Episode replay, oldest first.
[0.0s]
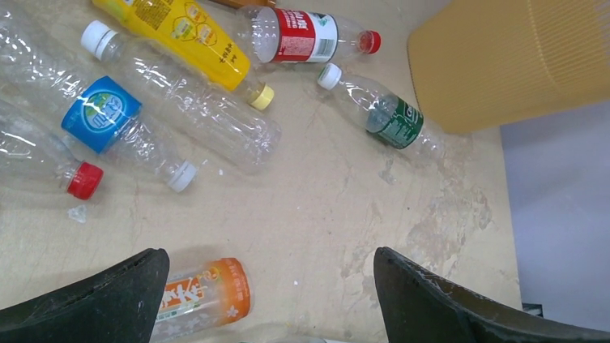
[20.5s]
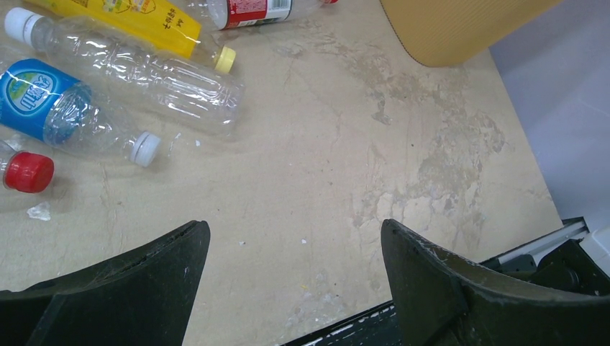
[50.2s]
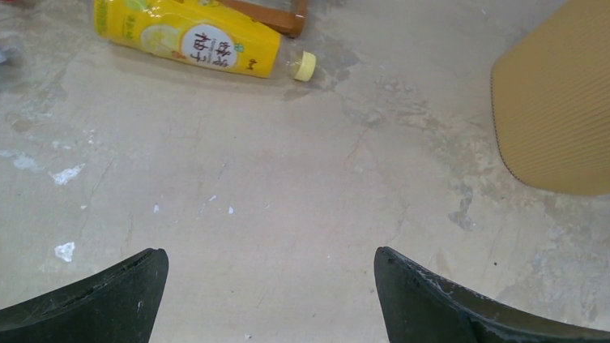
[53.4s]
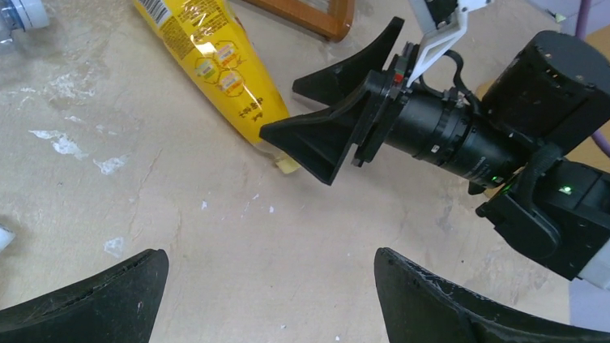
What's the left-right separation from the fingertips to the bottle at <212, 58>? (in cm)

left by 5.5 centimetres

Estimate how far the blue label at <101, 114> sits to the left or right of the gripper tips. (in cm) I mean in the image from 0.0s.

left by 15.1 centimetres

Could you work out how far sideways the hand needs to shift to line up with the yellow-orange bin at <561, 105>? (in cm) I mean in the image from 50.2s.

right by 29.7 centimetres

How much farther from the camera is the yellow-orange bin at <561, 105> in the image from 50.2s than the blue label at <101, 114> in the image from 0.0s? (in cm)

6.6 centimetres

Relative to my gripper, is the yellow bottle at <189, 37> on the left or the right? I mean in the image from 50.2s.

left

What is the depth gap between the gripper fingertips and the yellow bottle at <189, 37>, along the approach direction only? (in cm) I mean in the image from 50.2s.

24.8 centimetres

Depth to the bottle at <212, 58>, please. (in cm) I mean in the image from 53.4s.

29.3 centimetres

